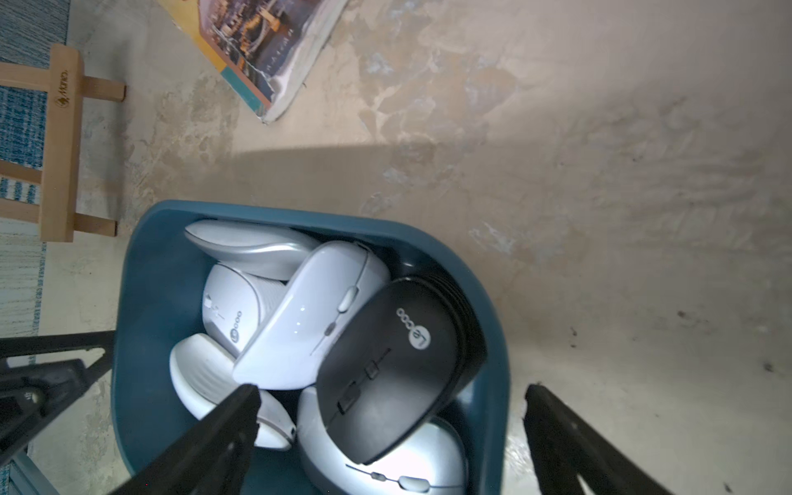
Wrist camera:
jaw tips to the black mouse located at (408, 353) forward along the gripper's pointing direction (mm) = 24
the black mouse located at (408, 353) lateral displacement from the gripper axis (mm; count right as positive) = 6
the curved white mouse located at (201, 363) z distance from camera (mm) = 177
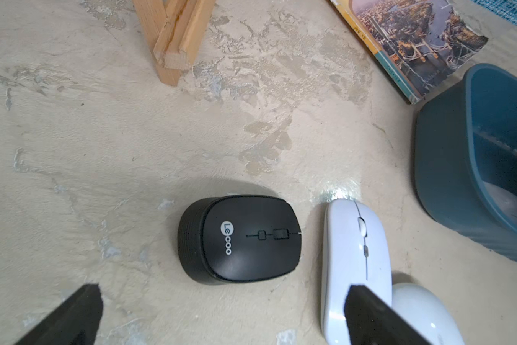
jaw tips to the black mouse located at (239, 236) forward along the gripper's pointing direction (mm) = 69
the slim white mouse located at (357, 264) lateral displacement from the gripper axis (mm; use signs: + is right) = 100
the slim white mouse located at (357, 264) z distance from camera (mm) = 197
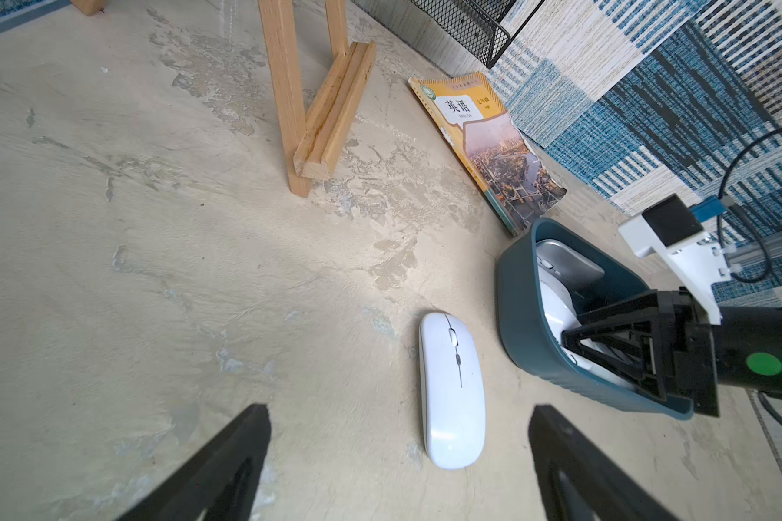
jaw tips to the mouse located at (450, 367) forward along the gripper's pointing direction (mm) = 103
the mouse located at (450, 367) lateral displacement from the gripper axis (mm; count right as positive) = 36
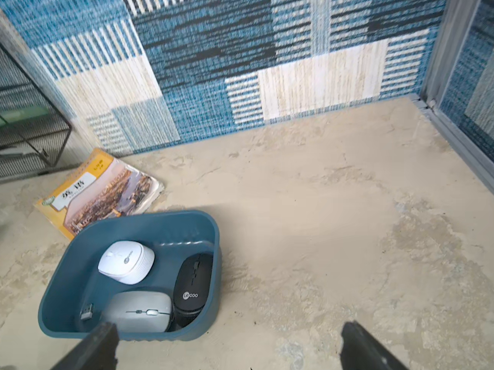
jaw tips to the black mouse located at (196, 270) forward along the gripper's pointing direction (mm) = 221
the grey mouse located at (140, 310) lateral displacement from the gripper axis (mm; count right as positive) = -123
